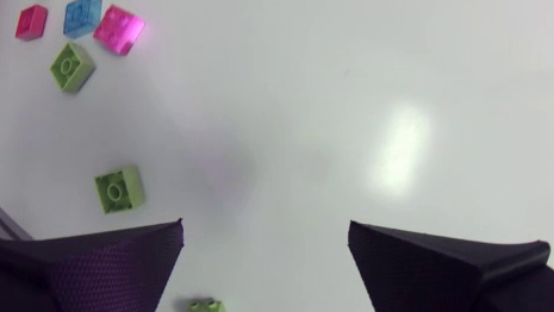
### How far is the spot at x=130, y=89 from where the picture was taken? Roughly is fine.
About 7 in

### need distance the spot at x=212, y=293 to the spot at x=130, y=89
Roughly is fine.
About 7 in

### What's the distance to the spot at x=212, y=293 from the camera position? Roughly is fine.
About 8 in

### Where along the depth axis is the spot at x=230, y=93, counting from the camera? Roughly is fine.
About 8 in

